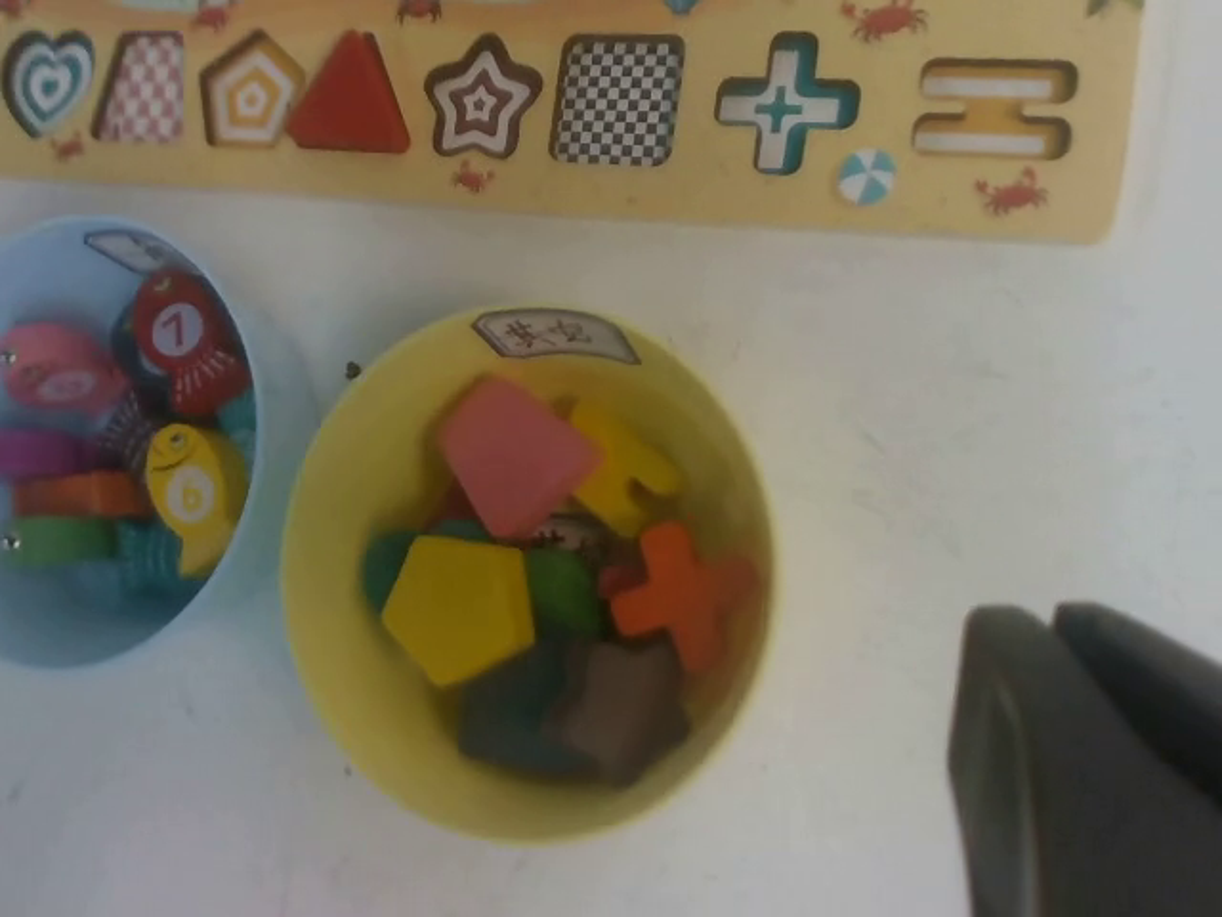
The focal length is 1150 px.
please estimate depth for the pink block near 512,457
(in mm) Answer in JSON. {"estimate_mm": 286}
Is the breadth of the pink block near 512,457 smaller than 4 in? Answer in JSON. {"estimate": true}
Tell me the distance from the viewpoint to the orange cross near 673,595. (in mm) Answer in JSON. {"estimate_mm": 270}
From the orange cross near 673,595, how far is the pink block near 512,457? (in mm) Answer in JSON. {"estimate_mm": 53}
